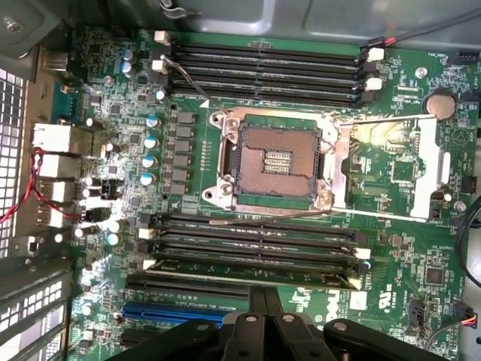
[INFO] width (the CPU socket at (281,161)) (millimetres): 86
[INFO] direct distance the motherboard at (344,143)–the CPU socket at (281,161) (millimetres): 45
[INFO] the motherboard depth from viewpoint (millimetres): 204
